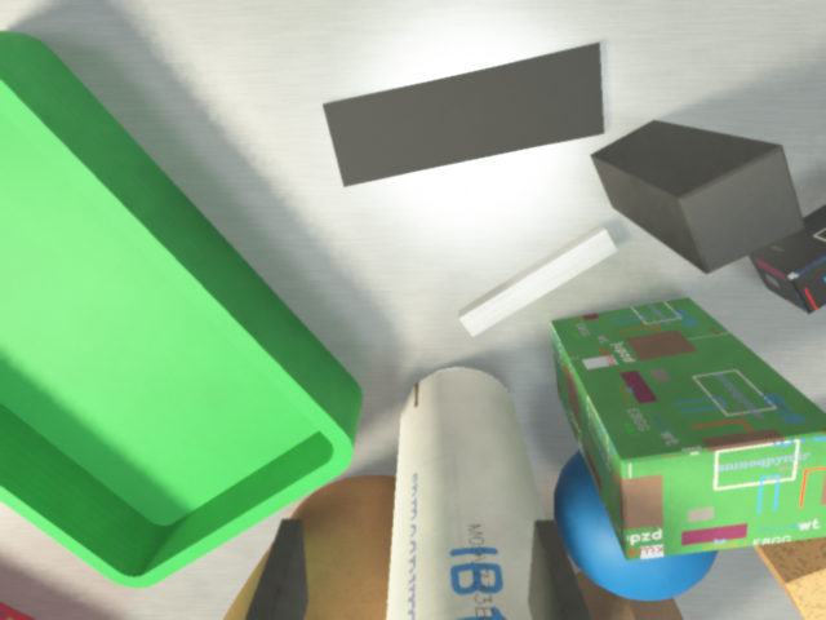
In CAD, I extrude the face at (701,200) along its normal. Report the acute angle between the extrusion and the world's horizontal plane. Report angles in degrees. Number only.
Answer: 90
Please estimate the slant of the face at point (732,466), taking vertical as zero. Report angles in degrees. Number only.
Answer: 90
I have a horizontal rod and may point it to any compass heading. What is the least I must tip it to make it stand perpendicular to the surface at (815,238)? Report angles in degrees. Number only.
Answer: 0
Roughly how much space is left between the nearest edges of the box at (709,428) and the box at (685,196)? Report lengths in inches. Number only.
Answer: 1.8
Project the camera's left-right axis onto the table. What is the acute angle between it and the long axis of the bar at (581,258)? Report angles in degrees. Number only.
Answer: 35
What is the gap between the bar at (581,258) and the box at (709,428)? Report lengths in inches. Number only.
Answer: 0.6
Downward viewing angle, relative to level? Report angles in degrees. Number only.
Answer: 65
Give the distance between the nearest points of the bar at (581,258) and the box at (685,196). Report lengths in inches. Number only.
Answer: 0.3
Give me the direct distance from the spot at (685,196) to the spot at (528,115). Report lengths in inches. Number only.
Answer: 3.1
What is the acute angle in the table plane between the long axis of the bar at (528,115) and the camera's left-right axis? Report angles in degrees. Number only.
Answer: 12
